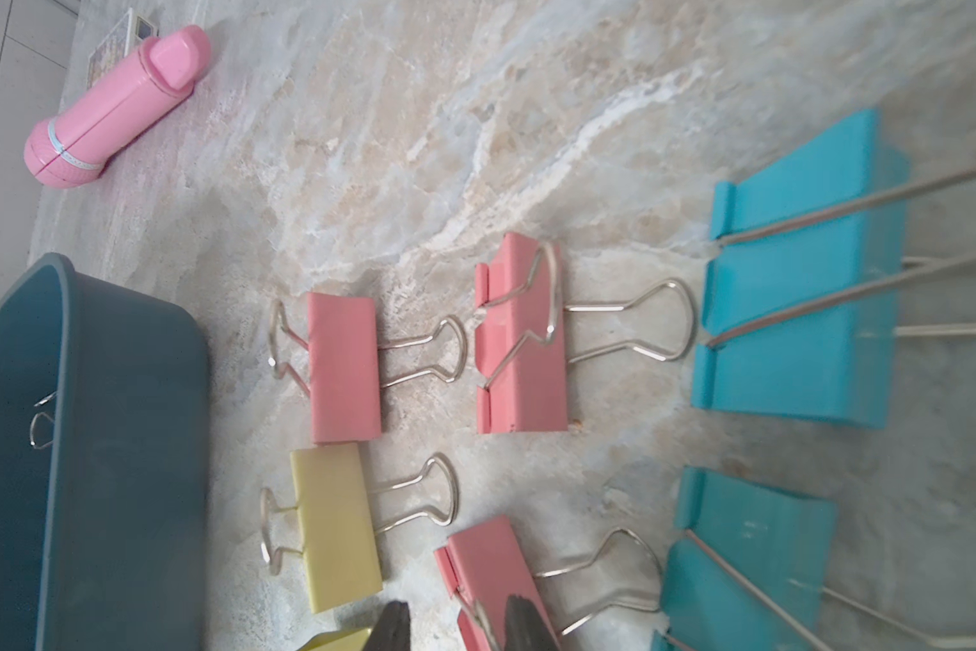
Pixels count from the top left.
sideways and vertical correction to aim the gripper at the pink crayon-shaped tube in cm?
22.8 centimetres to the left, 10.9 centimetres up.
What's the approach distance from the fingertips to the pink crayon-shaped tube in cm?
26.8 centimetres.
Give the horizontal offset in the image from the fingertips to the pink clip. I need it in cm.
1.1 centimetres to the right.
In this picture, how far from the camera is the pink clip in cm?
11.7 centimetres.
